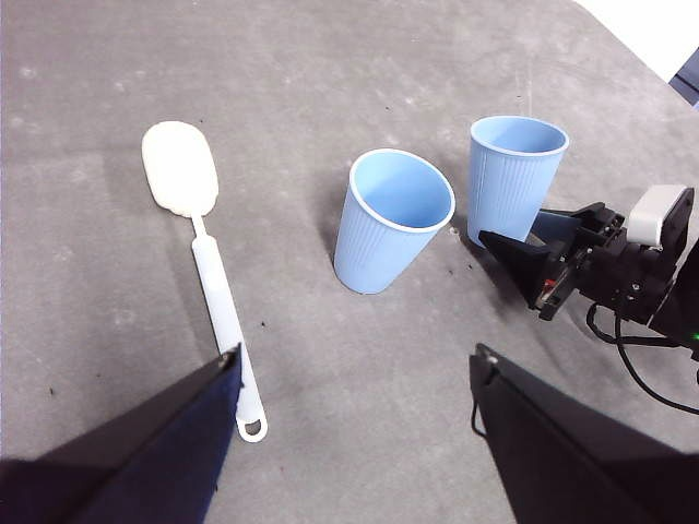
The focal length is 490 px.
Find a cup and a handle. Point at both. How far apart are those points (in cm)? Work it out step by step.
Cup: at (399, 201), depth ≈ 43.5 cm
Handle: at (204, 246), depth ≈ 39.9 cm
Offset across the image ≈ 16.4 cm
Depth offset = 43.5 - 39.9 = 3.6 cm
Distance = √(offset across the image² + depth offset²) = √(16.4² + 3.6²) = 16.8 cm
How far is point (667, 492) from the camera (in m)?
0.062
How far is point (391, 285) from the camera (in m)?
0.458
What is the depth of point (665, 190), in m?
0.384
